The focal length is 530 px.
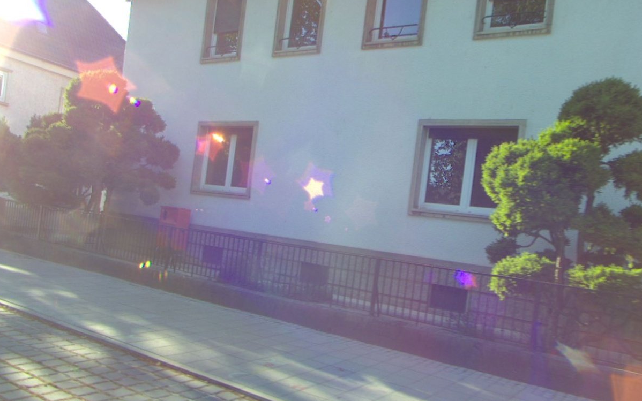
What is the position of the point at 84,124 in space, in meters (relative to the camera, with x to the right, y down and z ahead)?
(-4.90, -1.50, 11.67)

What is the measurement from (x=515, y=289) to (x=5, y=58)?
2484 centimetres

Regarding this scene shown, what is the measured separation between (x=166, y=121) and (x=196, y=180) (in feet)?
6.50

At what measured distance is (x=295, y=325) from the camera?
742 cm

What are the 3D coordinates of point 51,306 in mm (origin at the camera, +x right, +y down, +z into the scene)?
(-3496, 1342, 7118)

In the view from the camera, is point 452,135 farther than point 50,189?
No

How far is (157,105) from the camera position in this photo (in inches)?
580

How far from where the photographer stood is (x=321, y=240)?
11.1 meters

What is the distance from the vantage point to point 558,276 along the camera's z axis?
20.8ft

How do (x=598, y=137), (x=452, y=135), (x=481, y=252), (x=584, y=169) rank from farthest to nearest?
(x=452, y=135)
(x=481, y=252)
(x=598, y=137)
(x=584, y=169)

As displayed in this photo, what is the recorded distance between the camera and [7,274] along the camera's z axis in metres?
9.16

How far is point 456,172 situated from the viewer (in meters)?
15.1

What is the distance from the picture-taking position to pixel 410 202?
9897 millimetres

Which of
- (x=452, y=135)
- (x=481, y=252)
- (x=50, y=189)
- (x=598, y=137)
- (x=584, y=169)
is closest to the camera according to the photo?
(x=584, y=169)

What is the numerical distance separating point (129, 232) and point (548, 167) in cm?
1169

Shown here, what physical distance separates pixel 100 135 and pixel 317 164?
4.52 metres

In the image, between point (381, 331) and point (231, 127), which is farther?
point (231, 127)

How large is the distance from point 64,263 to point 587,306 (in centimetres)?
977

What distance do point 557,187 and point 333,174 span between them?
5.86m

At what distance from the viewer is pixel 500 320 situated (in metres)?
8.49

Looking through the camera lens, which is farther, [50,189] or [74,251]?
[74,251]

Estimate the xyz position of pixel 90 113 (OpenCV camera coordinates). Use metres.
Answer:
(-4.79, -1.72, 11.71)

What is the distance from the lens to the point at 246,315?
7765 mm
